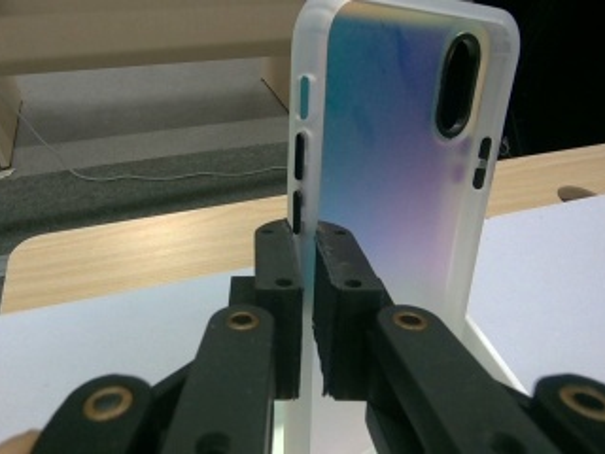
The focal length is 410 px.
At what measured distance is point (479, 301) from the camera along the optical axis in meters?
0.309

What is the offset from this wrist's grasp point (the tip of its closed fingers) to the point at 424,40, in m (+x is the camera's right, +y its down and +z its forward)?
(0.040, -0.068, 0.022)

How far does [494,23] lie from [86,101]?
2.048 m

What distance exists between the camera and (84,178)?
1.398m

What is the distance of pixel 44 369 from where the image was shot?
0.230m

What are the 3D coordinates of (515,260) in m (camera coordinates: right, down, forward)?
(0.171, 0.027, 0.347)

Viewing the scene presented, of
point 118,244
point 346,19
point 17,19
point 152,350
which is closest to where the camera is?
point 346,19

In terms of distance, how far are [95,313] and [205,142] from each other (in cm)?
147.4

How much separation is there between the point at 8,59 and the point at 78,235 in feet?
4.082

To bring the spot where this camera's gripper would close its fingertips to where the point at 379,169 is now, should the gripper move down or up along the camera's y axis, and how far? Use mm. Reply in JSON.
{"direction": "up", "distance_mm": 29}

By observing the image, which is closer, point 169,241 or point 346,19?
point 346,19

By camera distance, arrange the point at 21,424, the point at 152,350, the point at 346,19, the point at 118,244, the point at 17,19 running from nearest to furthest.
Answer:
the point at 346,19 → the point at 21,424 → the point at 152,350 → the point at 118,244 → the point at 17,19

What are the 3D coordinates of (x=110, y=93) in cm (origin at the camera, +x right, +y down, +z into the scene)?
(-92.2, -64.0, 188.8)

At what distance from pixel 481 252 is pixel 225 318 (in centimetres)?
32.0

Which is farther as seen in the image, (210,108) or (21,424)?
(210,108)

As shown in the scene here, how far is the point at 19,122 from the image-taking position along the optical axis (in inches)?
63.78

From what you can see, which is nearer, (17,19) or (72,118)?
(17,19)

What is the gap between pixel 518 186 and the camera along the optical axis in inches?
18.40

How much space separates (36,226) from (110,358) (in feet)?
3.942

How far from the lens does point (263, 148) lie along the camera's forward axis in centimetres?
167.5

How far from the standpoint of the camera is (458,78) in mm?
147

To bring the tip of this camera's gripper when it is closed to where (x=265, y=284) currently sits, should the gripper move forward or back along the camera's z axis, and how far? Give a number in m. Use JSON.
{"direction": "back", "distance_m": 0.033}

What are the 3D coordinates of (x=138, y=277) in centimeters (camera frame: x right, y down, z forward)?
(-13.0, 4.0, 31.6)

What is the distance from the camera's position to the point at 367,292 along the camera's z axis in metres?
0.079

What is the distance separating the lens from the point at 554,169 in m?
0.502

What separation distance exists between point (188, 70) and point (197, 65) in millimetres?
93

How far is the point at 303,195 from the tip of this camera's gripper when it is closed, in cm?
1.6
